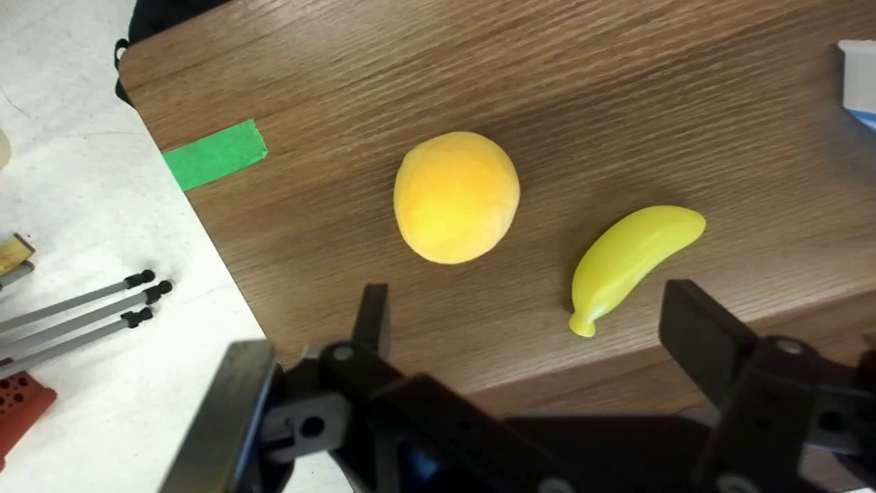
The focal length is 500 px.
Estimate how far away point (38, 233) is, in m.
1.145
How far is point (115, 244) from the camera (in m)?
1.149
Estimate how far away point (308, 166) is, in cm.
30.3
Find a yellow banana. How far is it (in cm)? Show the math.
Pixel: (661, 228)
Edge pixels: (574, 306), (680, 207)
Span in pixels = sqrt((680 - 574)**2 + (306 - 207)**2) = 145 px
Actual span ~ 8.3 cm
Depth = focal length * actual span / span in pixels = 500 * 8.3 / 145 = 28.6 cm
